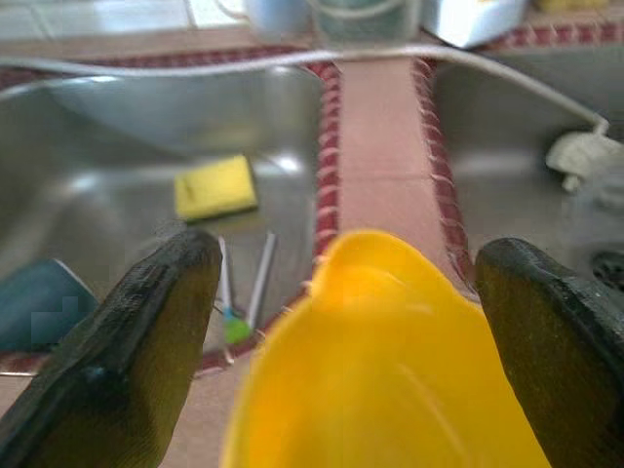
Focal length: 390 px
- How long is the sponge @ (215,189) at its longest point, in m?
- 0.096 m
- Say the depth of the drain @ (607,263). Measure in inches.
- 14.7 in
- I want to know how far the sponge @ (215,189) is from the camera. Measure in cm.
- 47.4 cm
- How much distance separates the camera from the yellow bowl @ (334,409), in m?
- 0.123 m
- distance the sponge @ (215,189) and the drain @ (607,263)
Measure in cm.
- 42.2 cm
